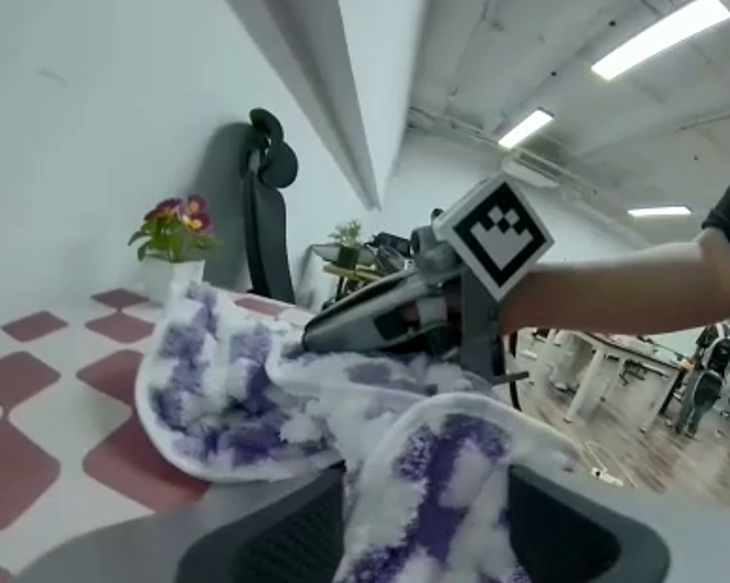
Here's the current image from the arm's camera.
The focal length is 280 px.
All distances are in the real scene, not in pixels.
The estimated distance from point x=371, y=145 to point x=597, y=155 is 4.0 metres.
Measured from the camera, the closer of point x=343, y=85 and point x=572, y=151 is point x=343, y=85.
Measured from the camera, point x=371, y=145 is 1.9 metres away.
A straight line from point x=514, y=273 to point x=680, y=236 would be 6.8 metres long.
In this photo, of point x=514, y=273 and point x=431, y=172, the one closer to the camera is point x=514, y=273.
The camera depth at point x=680, y=236 is 3.5 metres.
